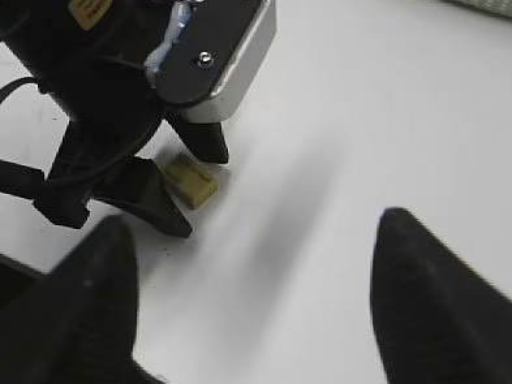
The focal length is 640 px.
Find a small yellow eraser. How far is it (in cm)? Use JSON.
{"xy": [189, 180], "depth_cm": 38.1}
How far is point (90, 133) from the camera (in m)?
0.301
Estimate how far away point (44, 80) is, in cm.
27.4
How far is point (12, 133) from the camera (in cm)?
41.7
